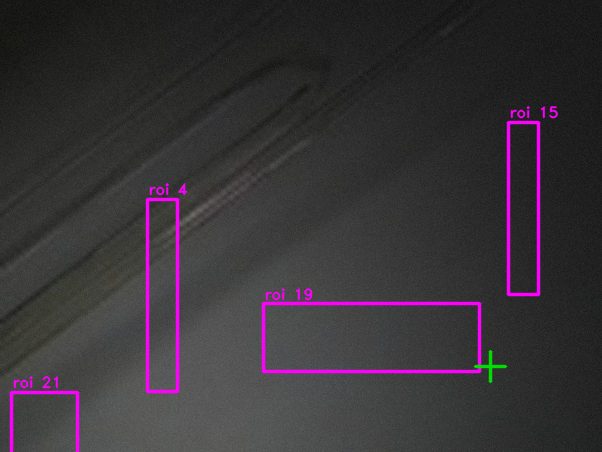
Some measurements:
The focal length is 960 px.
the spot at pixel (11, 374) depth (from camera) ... 18.7cm
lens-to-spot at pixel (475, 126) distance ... 19.6cm
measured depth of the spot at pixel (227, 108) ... 18.3cm
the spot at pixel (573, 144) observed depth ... 20.2cm
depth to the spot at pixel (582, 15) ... 19.5cm
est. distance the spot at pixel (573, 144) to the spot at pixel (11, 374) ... 12.4cm
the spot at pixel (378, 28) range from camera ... 18.5cm
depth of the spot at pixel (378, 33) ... 18.6cm
